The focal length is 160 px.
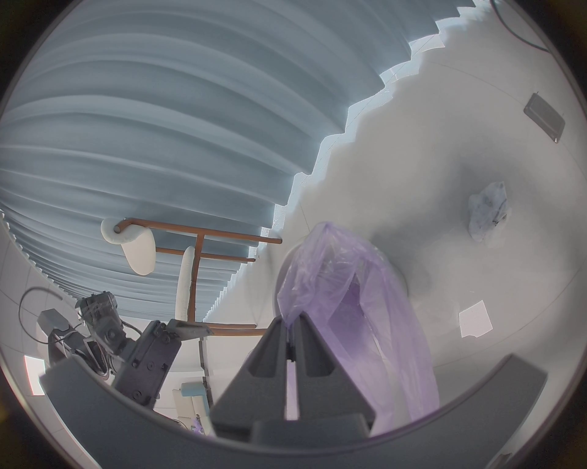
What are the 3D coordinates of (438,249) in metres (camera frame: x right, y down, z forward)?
(0.310, 0.032, 0.264)

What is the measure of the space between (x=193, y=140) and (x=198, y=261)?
48.5 cm

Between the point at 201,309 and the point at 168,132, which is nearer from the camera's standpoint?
the point at 168,132

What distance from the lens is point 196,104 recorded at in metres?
0.345

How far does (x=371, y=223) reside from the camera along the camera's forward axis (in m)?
0.416

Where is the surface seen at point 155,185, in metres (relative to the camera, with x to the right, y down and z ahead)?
(-0.579, -0.210, 0.520)

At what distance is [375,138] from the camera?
0.431 meters

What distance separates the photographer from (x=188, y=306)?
1.449 feet

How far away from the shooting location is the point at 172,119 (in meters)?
0.336

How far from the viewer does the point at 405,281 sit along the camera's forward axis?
31.4 centimetres

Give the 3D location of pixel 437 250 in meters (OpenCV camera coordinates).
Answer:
(0.309, 0.033, 0.266)

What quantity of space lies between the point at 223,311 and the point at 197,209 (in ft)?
4.446

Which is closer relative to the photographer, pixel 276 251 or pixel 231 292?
pixel 276 251

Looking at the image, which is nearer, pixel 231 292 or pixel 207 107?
pixel 207 107

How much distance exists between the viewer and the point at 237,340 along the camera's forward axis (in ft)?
3.598

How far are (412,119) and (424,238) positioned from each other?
34.6cm

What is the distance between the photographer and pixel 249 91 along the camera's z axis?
15.48 inches

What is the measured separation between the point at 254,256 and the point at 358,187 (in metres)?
0.810

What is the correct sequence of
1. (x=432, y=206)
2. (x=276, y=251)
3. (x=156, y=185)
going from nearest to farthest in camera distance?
1. (x=432, y=206)
2. (x=156, y=185)
3. (x=276, y=251)

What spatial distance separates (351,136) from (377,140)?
13.2 centimetres

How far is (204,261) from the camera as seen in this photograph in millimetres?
1003

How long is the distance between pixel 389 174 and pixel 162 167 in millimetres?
737

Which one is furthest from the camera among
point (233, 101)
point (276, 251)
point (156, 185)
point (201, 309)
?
point (201, 309)
